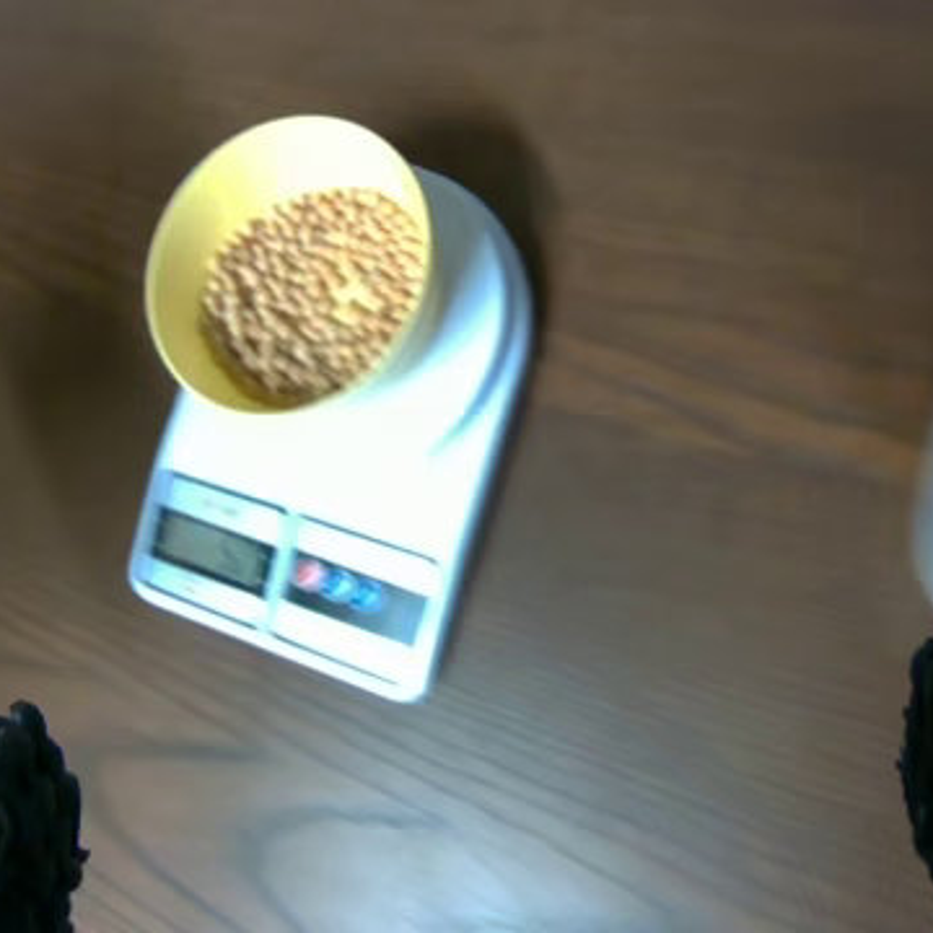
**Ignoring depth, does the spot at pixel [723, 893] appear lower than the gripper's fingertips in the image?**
Yes.

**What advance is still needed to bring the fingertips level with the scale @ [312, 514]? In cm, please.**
Roughly 24.9 centimetres ahead of the tips.

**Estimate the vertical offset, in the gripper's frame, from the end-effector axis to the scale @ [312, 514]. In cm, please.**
Move the gripper 10.0 centimetres down.

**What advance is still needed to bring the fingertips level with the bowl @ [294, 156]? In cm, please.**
Roughly 28.2 centimetres ahead of the tips.

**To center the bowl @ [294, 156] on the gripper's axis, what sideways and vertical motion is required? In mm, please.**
Go 66 millimetres to the left and 43 millimetres up.

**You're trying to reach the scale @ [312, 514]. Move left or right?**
For the scale @ [312, 514], it's left.

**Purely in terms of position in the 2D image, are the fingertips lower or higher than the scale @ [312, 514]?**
The fingertips are lower in the 2D image.

